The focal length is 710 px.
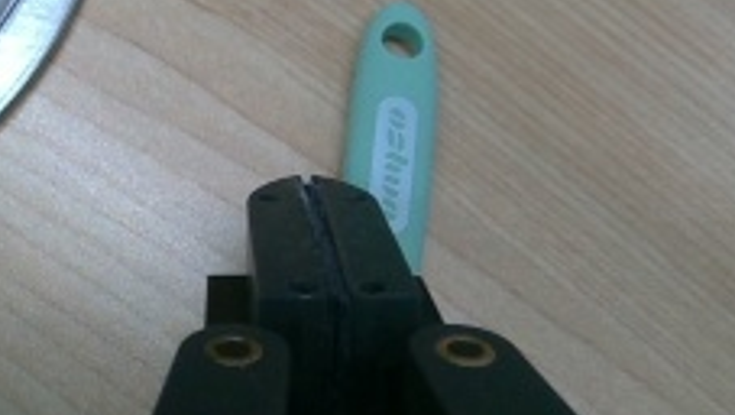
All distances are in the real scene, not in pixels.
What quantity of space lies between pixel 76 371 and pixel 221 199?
0.121ft

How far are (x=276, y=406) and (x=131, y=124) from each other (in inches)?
2.88

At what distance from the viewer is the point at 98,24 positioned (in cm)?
12.3

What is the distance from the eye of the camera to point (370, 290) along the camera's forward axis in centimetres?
7.7

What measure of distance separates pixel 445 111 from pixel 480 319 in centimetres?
3.8

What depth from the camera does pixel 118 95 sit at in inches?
4.71

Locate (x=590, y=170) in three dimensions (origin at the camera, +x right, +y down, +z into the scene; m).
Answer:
(0.040, -0.007, 0.138)

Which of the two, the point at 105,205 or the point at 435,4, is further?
the point at 435,4

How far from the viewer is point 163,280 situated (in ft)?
0.37

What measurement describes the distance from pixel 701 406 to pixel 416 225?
0.06 m

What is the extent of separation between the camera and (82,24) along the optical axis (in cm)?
12.2

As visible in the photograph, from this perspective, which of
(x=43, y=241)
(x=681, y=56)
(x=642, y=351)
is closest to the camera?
(x=43, y=241)

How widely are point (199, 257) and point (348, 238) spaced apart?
39 millimetres

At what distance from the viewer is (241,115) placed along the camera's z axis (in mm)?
124

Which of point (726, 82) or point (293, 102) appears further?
point (726, 82)

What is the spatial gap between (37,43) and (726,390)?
13.4 cm

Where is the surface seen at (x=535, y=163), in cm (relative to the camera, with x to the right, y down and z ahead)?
(3.0, -0.8, 13.6)

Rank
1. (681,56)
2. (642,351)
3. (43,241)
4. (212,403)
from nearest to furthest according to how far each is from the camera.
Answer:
(212,403)
(43,241)
(642,351)
(681,56)

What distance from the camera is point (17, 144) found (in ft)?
0.37

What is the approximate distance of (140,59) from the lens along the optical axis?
12.3 centimetres

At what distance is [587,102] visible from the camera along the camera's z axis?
0.466 ft

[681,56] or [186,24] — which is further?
[681,56]

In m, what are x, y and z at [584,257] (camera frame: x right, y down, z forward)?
(0.037, 0.009, 0.133)
